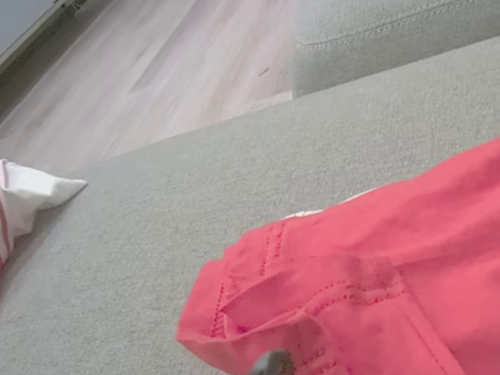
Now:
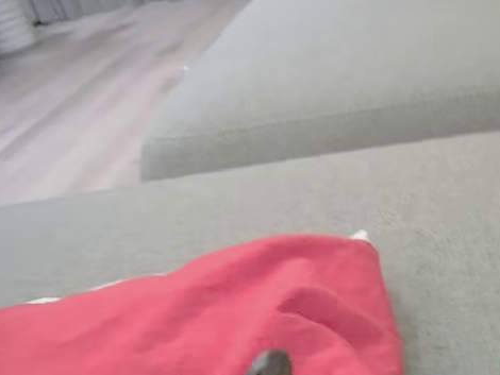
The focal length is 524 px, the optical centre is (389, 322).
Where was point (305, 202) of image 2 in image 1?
out of view
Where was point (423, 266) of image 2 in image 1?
out of view
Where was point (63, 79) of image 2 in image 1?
out of view
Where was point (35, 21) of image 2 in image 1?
out of view
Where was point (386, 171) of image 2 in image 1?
out of view
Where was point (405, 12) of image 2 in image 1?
out of view
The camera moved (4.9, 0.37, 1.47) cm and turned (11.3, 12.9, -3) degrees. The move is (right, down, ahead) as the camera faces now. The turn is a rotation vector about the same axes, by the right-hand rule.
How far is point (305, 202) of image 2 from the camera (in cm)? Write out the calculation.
In image 1: out of view, so can't triangulate
Estimated depth ≈ 31.3 cm
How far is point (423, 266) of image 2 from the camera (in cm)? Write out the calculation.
In image 1: out of view, so can't triangulate
Estimated depth ≈ 24.6 cm
